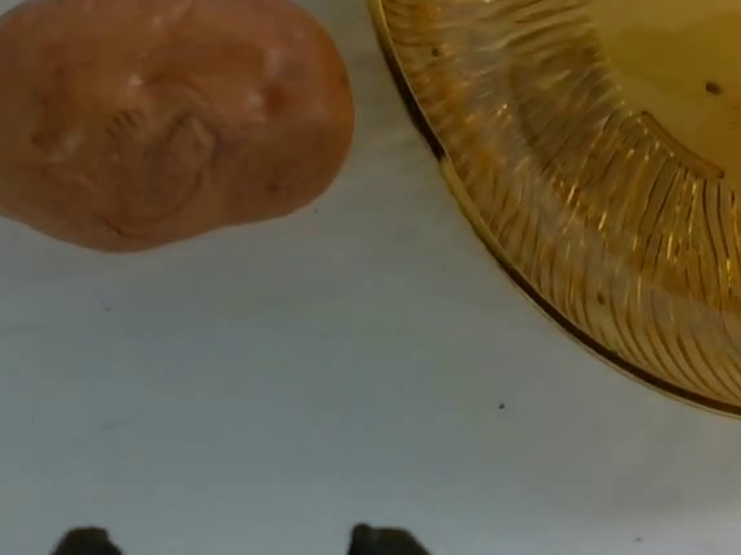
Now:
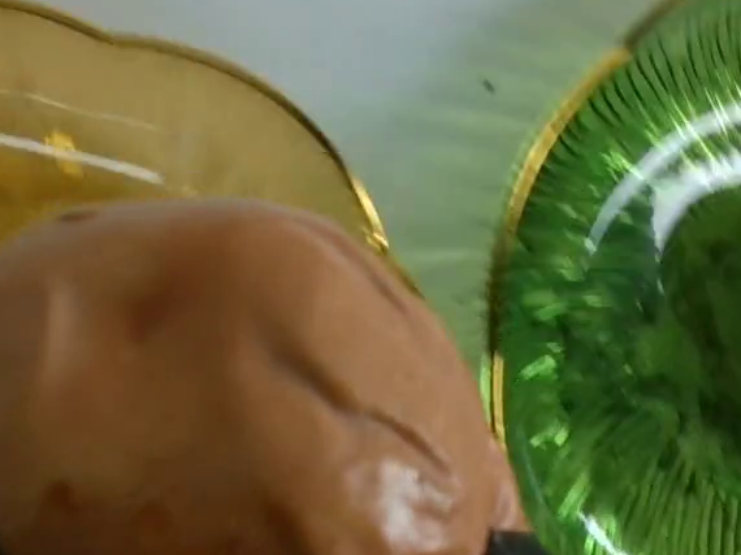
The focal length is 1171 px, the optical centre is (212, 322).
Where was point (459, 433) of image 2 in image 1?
moved
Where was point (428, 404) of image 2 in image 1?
moved
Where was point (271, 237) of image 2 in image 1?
moved
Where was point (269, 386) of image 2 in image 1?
moved
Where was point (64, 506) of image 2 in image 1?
moved
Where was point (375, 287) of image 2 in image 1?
moved
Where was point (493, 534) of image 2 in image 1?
on the gripper
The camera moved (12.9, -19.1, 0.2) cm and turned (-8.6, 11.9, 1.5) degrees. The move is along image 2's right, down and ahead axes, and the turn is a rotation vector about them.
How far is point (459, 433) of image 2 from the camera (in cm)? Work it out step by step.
Match in image 1: it moved, so can't triangulate
Depth by eye: about 10.8 cm
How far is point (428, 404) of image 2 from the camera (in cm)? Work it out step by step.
Match in image 1: it moved, so can't triangulate
Depth by eye: about 10.7 cm
